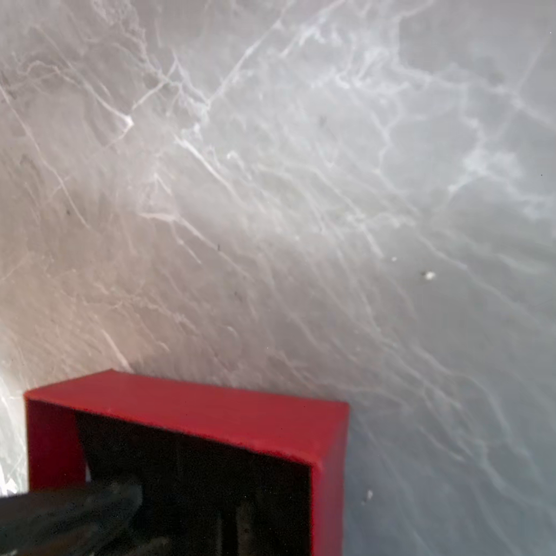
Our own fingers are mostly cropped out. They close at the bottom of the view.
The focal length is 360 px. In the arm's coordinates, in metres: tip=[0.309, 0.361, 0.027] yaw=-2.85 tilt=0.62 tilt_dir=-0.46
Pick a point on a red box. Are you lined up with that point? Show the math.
Red box: pixel (292, 429)
Going straight down, the gripper lands at: (231, 524)
Gap right in the image: about 0.019 m
Gap up in the image: about 0.030 m
Image right, in the arm's axes = (cos(yaw), sin(yaw)) = (cos(-2.85), sin(-2.85)) = (-0.958, -0.287)
Image up, in the arm's axes = (-sin(yaw), cos(yaw)) = (0.287, -0.958)
Move = gap right * image right + gap up * image up = 0.019 * (-0.958, -0.287) + 0.030 * (0.287, -0.958) = (-0.010, -0.034) m
New position = tip + move = (0.309, 0.361) + (-0.010, -0.034) = (0.299, 0.327) m
Length of the move = sqrt((-0.010)^2 + (-0.034)^2) = 0.035 m
Lined up (within 0.02 m)? 0.035 >= 0.02, so no
